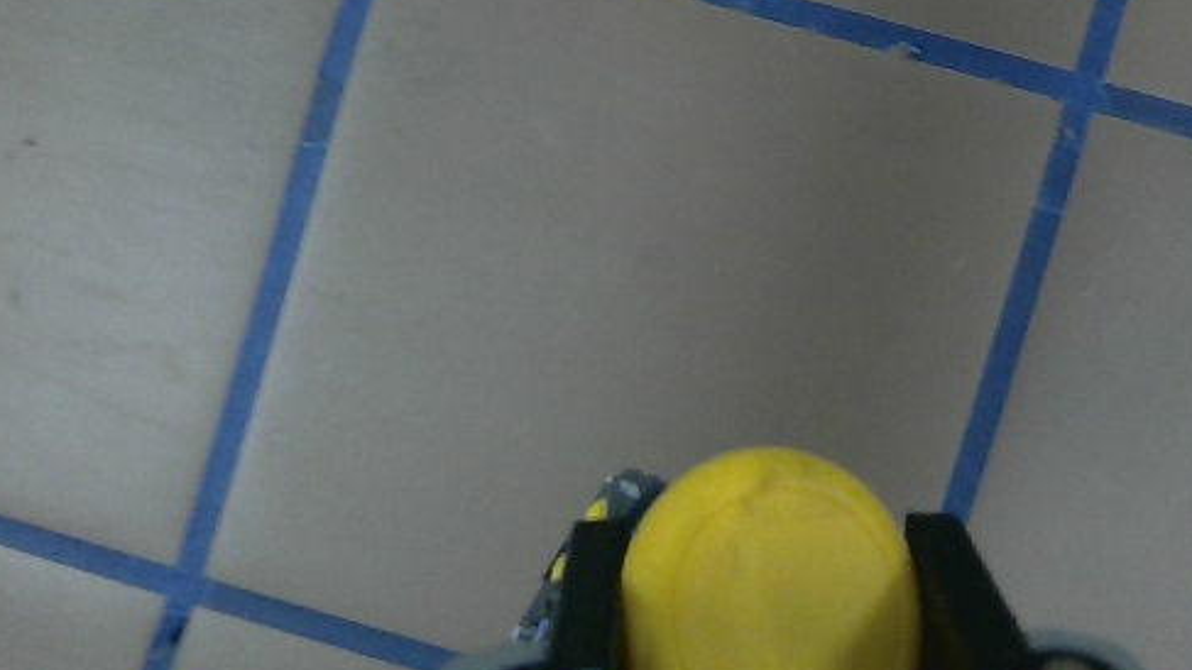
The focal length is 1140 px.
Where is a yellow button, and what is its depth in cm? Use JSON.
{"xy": [769, 595], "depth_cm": 13.7}
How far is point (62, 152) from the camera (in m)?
0.379
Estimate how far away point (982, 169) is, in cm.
36.8
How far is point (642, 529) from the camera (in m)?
0.147
